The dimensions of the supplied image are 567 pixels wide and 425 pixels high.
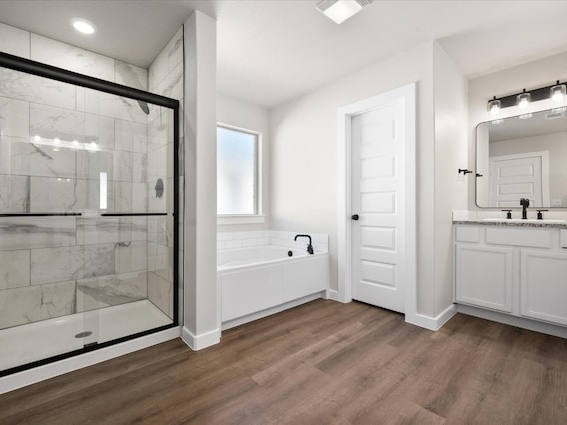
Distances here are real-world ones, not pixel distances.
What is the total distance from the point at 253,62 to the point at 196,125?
1.21m

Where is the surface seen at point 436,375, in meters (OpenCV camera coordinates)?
(0.98, 1.05, 1.89)

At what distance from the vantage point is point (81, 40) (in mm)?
2458

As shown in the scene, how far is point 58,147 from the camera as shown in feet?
6.87

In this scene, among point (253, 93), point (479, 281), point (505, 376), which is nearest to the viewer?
point (505, 376)

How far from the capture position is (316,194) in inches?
141

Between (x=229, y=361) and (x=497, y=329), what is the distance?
7.76ft

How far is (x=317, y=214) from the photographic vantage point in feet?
11.7

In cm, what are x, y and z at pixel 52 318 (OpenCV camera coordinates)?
(-183, 84, 220)

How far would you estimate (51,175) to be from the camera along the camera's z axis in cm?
208

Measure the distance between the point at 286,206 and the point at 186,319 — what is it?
2095 mm

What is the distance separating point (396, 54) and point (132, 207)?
9.25 feet

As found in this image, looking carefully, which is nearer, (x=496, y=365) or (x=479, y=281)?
(x=496, y=365)

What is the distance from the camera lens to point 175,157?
241 centimetres

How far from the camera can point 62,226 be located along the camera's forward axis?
2.09m

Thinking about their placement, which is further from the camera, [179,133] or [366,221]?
[366,221]

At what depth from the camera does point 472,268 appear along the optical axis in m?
2.88

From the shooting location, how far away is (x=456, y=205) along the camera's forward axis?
10.0ft

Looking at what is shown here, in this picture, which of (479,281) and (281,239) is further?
(281,239)

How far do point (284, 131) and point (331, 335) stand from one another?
268cm

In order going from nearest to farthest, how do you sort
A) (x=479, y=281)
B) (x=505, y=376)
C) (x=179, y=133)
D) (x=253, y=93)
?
(x=505, y=376) < (x=179, y=133) < (x=479, y=281) < (x=253, y=93)

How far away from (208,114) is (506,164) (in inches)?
122

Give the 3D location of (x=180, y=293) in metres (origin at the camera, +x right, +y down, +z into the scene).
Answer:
(-0.86, 0.68, 2.36)
